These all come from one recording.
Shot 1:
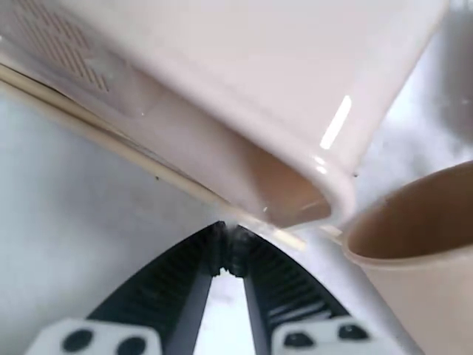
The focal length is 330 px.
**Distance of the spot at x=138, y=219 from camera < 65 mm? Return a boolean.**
False

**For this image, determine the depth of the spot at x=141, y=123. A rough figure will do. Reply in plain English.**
I'd say 159 mm.

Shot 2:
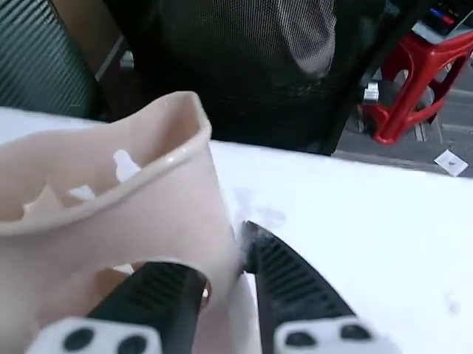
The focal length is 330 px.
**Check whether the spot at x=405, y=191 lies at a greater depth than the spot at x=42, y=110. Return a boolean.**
False

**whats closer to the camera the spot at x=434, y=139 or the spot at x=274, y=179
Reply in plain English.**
The spot at x=274, y=179, by the look of it.

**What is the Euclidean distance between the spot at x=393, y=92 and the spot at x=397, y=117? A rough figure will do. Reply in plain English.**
Approximately 191 mm.

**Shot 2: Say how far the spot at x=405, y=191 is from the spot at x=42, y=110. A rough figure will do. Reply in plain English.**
It comes to 1076 mm.

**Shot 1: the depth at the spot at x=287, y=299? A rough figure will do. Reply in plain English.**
The spot at x=287, y=299 sits about 92 mm away.

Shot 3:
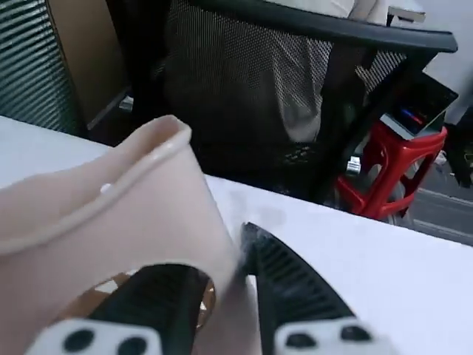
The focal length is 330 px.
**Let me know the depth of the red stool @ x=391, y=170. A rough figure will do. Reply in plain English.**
Approximately 1213 mm.

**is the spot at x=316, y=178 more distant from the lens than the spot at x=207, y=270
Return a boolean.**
True

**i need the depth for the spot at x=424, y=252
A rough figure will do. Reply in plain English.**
Close to 380 mm.

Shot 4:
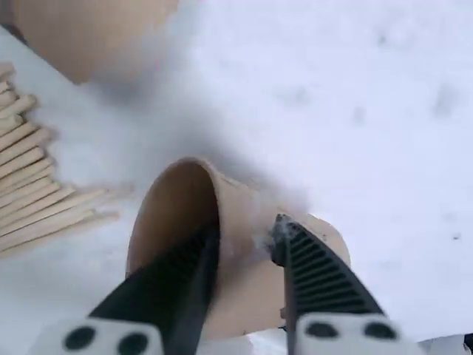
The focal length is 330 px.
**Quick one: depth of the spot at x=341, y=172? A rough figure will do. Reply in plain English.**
I'd estimate 173 mm.

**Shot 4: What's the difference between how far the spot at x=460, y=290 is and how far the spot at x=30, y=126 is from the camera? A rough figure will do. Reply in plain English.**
Something like 58 mm.

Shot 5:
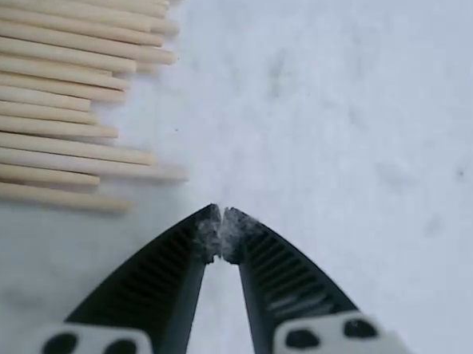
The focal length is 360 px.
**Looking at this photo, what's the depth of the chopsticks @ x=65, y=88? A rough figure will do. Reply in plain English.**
It's roughly 147 mm from the lens.

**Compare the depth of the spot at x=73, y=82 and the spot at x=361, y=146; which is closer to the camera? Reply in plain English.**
The spot at x=73, y=82, it seems.

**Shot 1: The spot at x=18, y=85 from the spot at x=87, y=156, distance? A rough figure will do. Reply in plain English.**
Just about 40 mm.

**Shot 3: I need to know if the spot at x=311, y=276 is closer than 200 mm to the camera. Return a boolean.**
True

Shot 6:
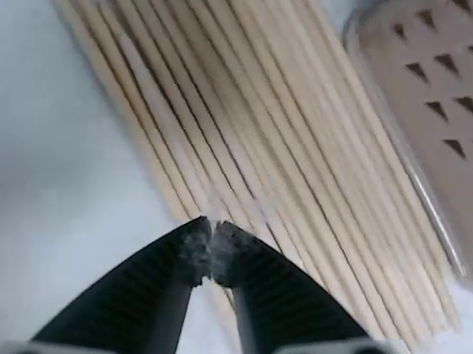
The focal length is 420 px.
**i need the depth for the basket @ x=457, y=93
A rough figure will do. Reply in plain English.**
Close to 153 mm.

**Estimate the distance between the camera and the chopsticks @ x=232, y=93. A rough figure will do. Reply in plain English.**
Depth: 173 mm.

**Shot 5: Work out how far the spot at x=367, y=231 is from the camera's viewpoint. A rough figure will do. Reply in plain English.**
It's roughly 166 mm from the lens.

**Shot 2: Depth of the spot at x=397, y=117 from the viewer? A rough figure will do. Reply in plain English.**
Roughly 1256 mm.

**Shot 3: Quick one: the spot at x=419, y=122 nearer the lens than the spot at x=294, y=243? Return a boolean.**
False

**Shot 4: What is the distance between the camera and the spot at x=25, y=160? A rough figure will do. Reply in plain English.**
The camera is 176 mm from the spot at x=25, y=160.

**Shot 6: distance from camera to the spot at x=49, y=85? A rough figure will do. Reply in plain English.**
Its depth is about 159 mm.

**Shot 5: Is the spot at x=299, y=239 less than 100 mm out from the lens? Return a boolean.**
False

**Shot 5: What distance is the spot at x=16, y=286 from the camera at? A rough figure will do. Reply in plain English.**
About 133 mm.

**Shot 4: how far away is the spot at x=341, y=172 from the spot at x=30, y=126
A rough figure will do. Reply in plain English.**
It's about 158 mm.

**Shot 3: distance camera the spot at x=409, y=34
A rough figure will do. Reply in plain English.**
That's 365 mm.

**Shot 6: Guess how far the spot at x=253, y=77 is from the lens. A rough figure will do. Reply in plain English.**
I'd estimate 174 mm.

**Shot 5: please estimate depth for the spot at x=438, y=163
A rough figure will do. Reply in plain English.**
Somewhere near 181 mm.

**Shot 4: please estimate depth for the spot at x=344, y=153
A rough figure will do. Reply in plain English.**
The spot at x=344, y=153 sits about 166 mm away.

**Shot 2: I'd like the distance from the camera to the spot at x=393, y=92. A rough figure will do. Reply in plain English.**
1390 mm from the camera.

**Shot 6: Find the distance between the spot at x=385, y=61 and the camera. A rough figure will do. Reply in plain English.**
The depth is 178 mm.

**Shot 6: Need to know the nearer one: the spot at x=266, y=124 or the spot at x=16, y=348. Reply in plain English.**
The spot at x=16, y=348.

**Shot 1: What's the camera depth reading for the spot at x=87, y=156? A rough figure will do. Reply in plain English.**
Estimated at 154 mm.

